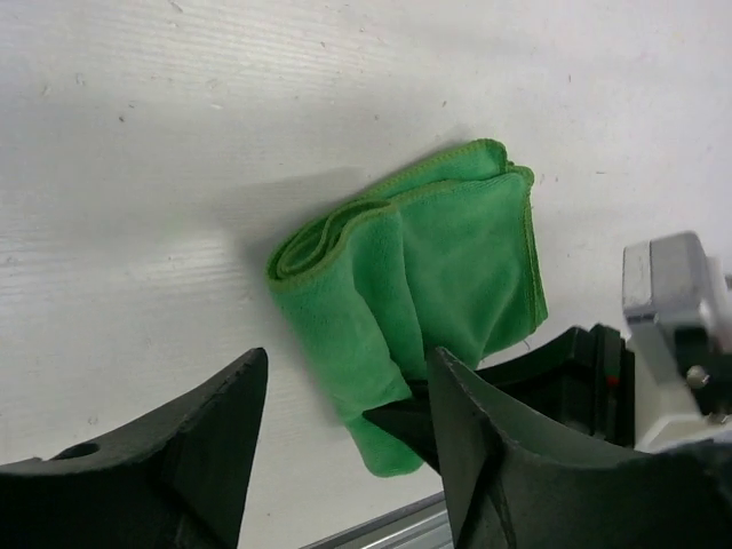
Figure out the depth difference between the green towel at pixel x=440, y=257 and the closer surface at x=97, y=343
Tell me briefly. Something like 0.067 meters.
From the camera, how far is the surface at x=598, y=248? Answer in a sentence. It's roughly 0.370 meters from the lens.
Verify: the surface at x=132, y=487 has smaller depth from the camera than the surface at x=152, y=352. Yep
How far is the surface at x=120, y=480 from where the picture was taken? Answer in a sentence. The camera is 0.059 meters from the surface at x=120, y=480.
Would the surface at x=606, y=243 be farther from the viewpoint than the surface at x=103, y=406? Yep
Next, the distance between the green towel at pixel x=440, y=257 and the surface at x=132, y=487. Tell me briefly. Somewhere around 0.227 meters.
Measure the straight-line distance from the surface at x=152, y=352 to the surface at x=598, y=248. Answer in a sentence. I get 0.339 meters.
